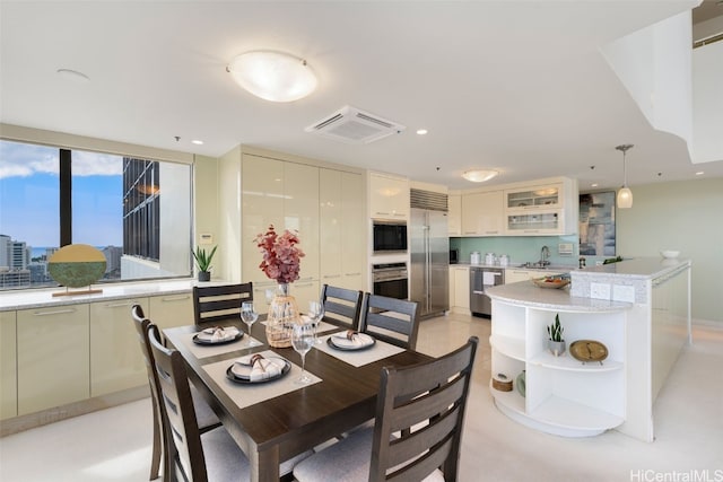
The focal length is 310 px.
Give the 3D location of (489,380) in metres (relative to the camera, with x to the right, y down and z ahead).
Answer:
(1.19, 1.30, 2.89)

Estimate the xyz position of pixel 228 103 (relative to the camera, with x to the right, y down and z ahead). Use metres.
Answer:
(-0.92, -0.96, 2.16)

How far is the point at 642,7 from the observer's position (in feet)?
4.11

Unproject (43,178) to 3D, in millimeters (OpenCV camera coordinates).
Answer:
(-2824, -552, 2768)

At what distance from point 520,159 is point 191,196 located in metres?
3.82

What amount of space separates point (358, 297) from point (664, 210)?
595 centimetres

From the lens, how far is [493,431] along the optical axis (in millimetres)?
2135

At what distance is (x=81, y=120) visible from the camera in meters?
2.44

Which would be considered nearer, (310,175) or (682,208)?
(310,175)

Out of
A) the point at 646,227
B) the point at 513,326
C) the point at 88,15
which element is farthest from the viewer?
the point at 646,227

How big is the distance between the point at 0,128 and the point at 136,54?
1.97 metres

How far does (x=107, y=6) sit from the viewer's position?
1261 millimetres

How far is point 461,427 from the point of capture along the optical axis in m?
1.13

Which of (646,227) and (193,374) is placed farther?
(646,227)

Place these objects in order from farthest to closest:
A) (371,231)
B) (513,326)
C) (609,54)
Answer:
1. (371,231)
2. (513,326)
3. (609,54)

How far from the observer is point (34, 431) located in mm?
2178

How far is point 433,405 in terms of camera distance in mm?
969

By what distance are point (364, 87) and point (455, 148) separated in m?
1.61

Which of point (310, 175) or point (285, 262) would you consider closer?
point (285, 262)

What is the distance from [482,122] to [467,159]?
1.19 meters

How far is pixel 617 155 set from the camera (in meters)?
3.48

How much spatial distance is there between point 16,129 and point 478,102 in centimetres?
366

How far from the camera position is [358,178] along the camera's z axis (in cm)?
414
